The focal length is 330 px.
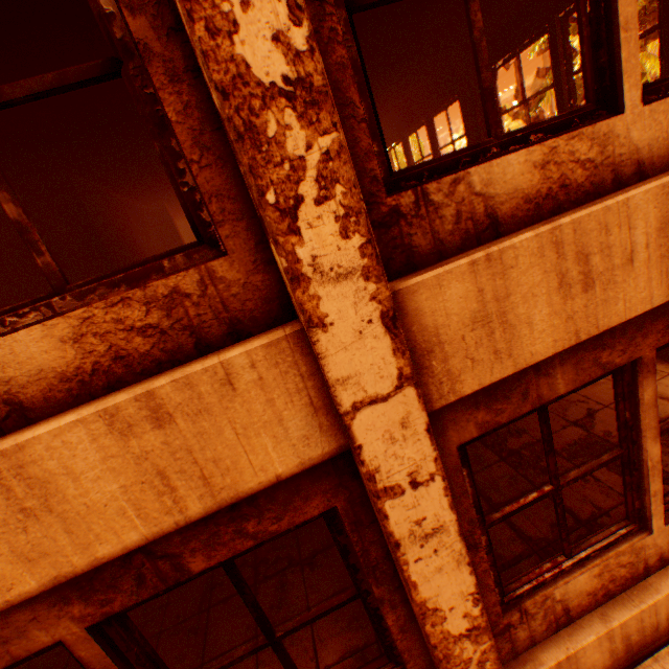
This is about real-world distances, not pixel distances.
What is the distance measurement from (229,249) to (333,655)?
11.7 ft

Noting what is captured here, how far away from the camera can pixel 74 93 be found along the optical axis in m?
3.70

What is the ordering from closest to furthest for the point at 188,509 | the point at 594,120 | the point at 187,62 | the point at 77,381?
the point at 187,62
the point at 77,381
the point at 188,509
the point at 594,120

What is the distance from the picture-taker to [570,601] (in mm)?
2568

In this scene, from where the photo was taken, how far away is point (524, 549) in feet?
10.6

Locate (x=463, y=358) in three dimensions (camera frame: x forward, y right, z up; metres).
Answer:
(1.68, 0.65, -0.12)

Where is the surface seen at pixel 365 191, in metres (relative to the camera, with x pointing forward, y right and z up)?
(1.52, 0.14, 0.65)

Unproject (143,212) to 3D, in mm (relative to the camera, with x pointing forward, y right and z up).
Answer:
(9148, -5217, 3331)

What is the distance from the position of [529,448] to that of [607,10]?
4.22m

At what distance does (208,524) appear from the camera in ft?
5.60

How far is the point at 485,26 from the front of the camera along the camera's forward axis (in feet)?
18.1

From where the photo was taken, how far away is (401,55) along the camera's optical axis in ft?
19.0

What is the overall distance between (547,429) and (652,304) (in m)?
0.95

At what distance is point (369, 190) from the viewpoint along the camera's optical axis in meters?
1.52

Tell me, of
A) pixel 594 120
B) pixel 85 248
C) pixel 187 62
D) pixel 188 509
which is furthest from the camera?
pixel 85 248

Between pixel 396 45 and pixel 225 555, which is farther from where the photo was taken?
pixel 396 45

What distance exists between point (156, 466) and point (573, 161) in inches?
98.4

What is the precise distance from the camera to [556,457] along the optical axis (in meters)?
4.05

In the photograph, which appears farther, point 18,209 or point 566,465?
point 566,465

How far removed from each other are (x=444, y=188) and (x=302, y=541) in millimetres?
4256

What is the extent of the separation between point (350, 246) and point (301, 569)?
394 centimetres

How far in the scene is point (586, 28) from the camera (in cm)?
167

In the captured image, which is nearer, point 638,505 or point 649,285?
point 649,285
